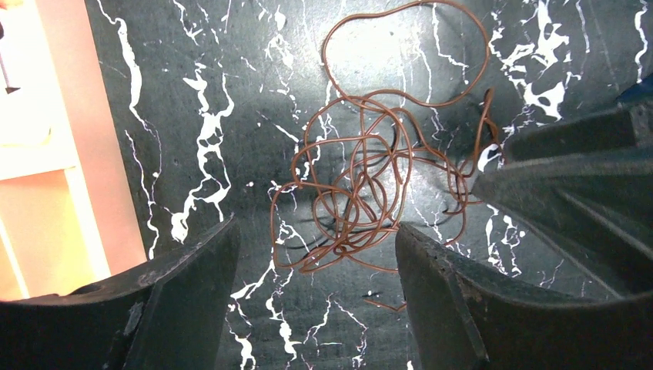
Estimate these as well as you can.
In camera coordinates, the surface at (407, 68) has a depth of 207 mm.
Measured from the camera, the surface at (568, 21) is 205 mm away.
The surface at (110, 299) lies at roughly 62 mm from the camera.
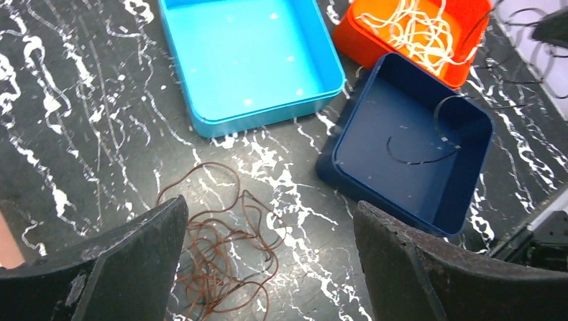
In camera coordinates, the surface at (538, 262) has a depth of 437 mm.
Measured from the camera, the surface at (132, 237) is 92 mm away.
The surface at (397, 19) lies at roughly 484 mm from the camera.
